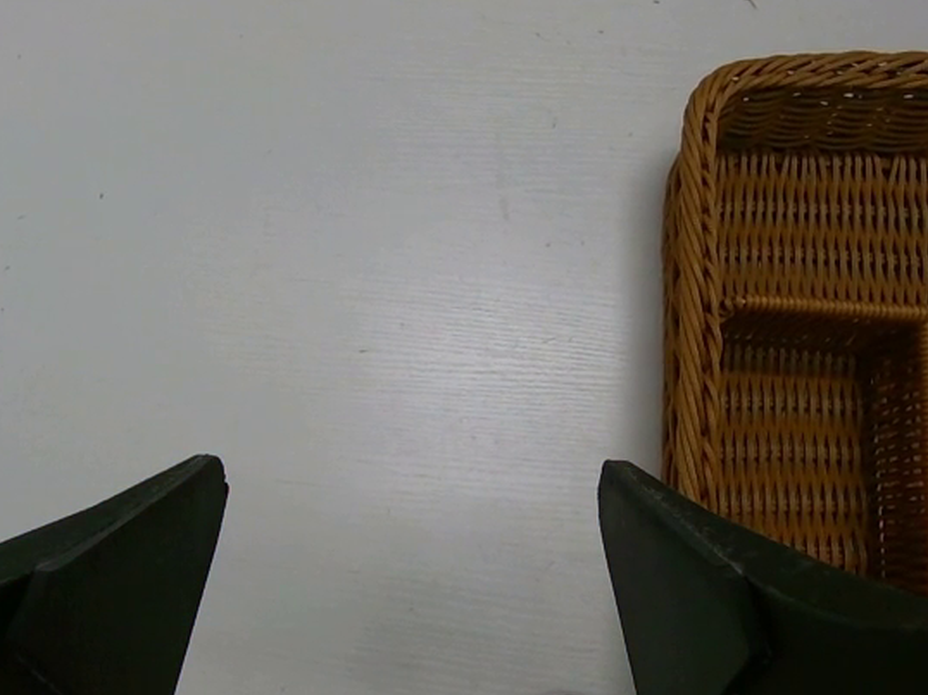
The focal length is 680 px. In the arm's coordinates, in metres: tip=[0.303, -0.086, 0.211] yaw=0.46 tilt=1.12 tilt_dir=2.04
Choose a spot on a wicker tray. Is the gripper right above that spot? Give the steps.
Wicker tray: at (830, 223)
Spot straight below the gripper: (428, 524)
Error right in the picture ≈ 0.214 m
Error up in the picture ≈ 0.157 m
Picture right, in the arm's axes = (cos(yaw), sin(yaw)) = (cos(0.46), sin(0.46)) = (0.896, 0.444)
Picture up, in the arm's axes = (-sin(yaw), cos(yaw)) = (-0.444, 0.896)
Move = error right × picture right + error up × picture up = 0.214 × (0.896, 0.444) + 0.157 × (-0.444, 0.896) = (0.122, 0.236) m
Goal = tip + move = (0.303, -0.086) + (0.122, 0.236) = (0.425, 0.150) m
Length of the move = √(0.122² + 0.236²) = 0.266 m
Lined up (within 0.02 m)? 0.266 ≥ 0.02, so no
